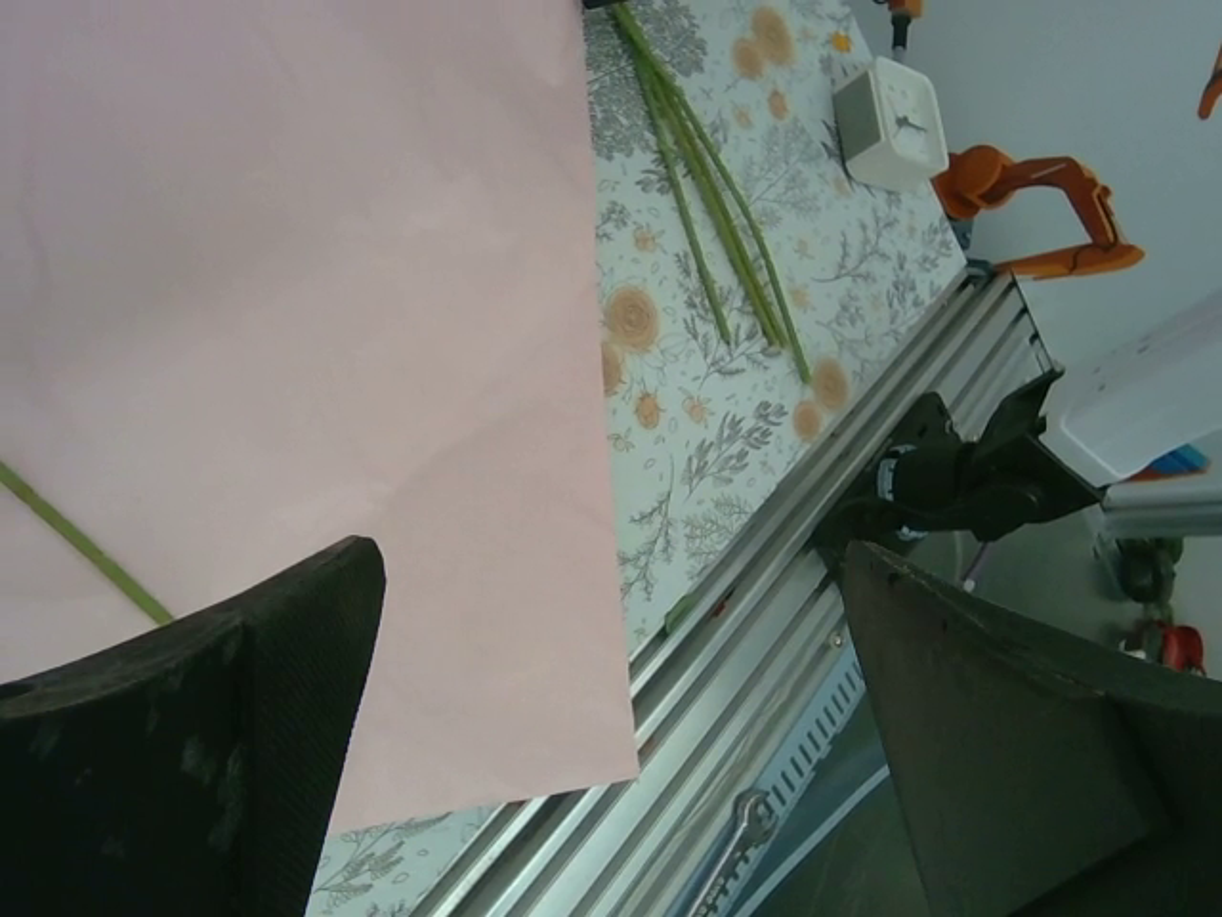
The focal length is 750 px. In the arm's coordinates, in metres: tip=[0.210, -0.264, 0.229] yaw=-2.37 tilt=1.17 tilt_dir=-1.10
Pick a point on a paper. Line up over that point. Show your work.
Paper: at (298, 306)
Where the gripper would land: (327, 585)
Offset right in the picture: about -0.024 m
Offset up in the picture: about 0.123 m
Picture right, in the arm's axes = (cos(yaw), sin(yaw)) = (cos(-2.37), sin(-2.37)) = (-0.717, -0.697)
Picture up, in the arm's axes = (-sin(yaw), cos(yaw)) = (0.697, -0.717)
Move = offset right * picture right + offset up * picture up = -0.024 * (-0.717, -0.697) + 0.123 * (0.697, -0.717) = (0.103, -0.071) m
New position = tip + move = (0.210, -0.264) + (0.103, -0.071) = (0.313, -0.335) m
Length of the move = sqrt(0.103^2 + (-0.071)^2) = 0.125 m
Already lined up (within 0.02 m)? 0.125 >= 0.02, so no
